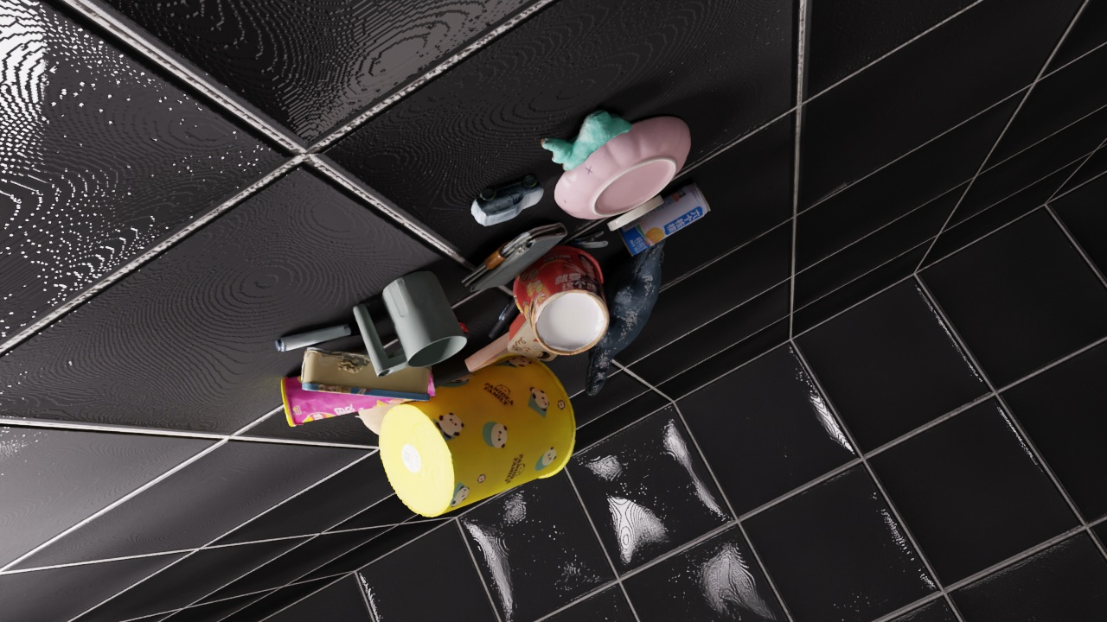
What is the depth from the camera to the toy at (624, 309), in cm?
135.6
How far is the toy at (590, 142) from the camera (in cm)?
88.9
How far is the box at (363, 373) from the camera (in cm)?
108.3
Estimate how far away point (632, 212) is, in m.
1.12
